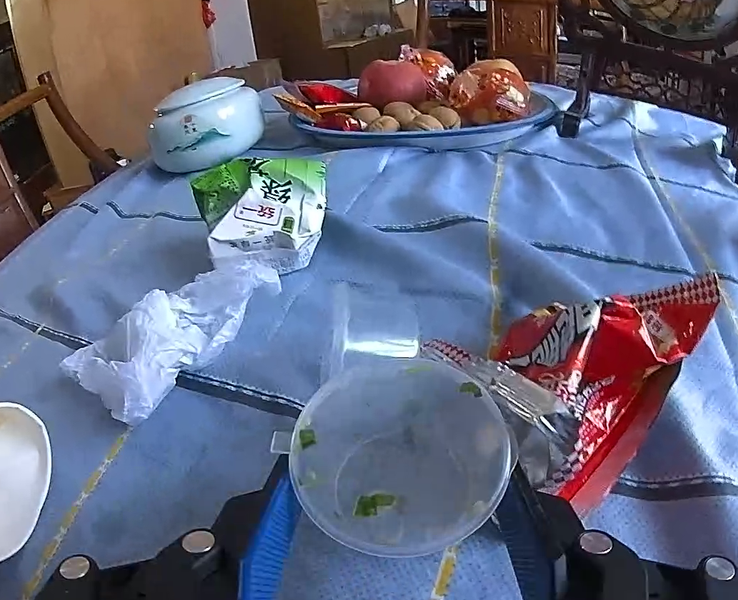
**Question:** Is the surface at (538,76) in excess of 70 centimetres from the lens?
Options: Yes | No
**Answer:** Yes

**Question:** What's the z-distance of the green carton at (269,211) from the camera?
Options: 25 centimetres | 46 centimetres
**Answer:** 25 centimetres

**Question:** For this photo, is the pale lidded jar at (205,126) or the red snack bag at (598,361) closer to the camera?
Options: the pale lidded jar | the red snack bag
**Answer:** the red snack bag

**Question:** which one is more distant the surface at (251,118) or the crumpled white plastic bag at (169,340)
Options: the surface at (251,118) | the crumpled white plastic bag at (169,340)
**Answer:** the surface at (251,118)

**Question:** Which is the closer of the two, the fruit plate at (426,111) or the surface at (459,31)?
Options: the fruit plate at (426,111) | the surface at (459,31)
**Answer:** the fruit plate at (426,111)

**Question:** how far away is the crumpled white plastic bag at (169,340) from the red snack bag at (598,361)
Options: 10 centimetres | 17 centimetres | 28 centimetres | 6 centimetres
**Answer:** 17 centimetres

